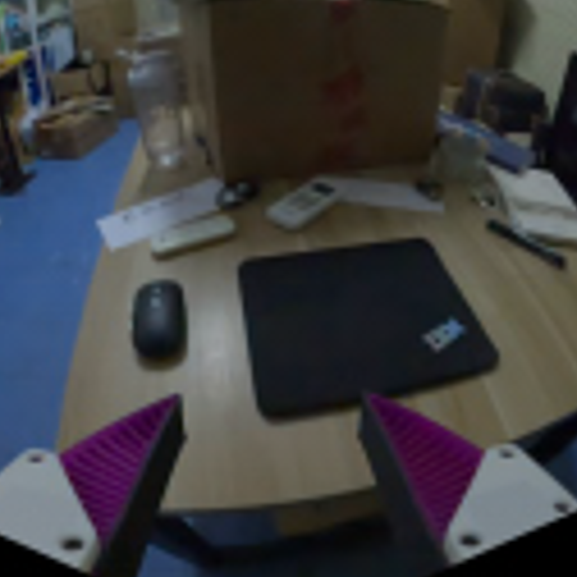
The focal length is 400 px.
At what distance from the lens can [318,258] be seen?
49.7cm

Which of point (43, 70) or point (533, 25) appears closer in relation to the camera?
point (533, 25)

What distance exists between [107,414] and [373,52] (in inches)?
23.87

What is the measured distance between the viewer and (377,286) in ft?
1.520

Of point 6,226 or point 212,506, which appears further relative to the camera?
point 6,226

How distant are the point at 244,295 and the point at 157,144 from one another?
0.374 m

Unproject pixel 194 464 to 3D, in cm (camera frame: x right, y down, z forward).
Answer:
(-7.7, 15.2, 31.1)

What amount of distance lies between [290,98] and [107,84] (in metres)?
2.921

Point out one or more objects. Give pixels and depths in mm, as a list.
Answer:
- dark mouse [157,318]: 391 mm
- large cardboard box [318,75]: 541 mm
- wooden desk [244,455]: 320 mm

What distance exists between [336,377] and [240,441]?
0.355 ft

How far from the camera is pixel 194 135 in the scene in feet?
2.612

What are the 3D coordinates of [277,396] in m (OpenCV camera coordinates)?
(-0.009, 0.099, 0.358)

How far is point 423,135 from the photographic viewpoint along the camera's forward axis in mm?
678

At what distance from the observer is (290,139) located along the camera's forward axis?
23.86 inches

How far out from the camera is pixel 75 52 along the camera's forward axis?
8.352 feet

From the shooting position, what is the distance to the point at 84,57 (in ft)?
8.426

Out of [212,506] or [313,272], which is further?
[313,272]

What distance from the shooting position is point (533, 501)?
0.075 m
